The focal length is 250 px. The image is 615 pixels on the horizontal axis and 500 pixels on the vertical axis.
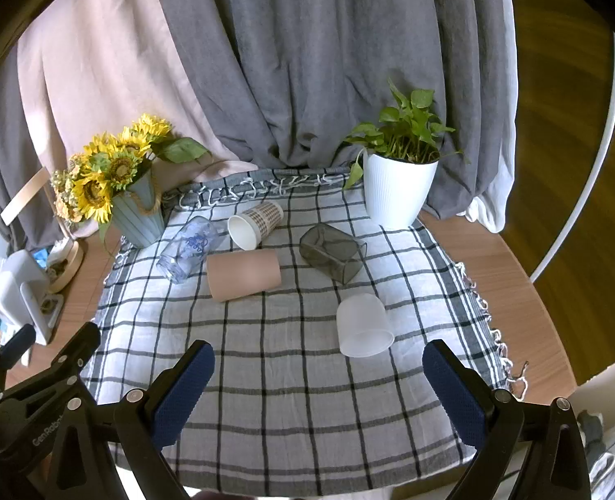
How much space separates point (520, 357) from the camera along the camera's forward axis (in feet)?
0.88

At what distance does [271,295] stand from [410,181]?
298 millimetres

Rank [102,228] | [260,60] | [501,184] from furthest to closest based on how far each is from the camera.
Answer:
[501,184] > [260,60] > [102,228]

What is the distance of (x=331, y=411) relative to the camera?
0.853 ft

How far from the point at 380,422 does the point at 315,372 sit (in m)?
0.11

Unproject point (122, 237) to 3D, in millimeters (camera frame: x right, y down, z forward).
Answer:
(-492, -42, 541)

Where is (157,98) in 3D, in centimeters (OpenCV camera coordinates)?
(-32.7, -33.5, 40.6)

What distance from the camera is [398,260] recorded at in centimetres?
42.7

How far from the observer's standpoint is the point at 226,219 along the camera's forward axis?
0.54 m

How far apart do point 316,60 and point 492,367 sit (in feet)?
1.90

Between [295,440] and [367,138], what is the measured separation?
446mm

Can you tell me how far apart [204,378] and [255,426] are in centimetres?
22.5

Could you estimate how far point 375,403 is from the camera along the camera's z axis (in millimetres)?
262

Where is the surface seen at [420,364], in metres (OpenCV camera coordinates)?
(0.152, 0.152, 0.291)

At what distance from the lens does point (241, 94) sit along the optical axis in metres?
0.43

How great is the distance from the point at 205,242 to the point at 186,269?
6.0 cm

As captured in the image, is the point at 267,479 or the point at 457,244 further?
the point at 457,244

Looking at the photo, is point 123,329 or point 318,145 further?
point 318,145

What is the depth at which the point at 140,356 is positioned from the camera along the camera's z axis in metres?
0.31

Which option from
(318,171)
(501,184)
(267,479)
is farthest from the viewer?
(318,171)

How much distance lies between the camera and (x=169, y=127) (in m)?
0.42

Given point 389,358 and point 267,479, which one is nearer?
point 267,479

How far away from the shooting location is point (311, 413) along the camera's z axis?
10.22 inches
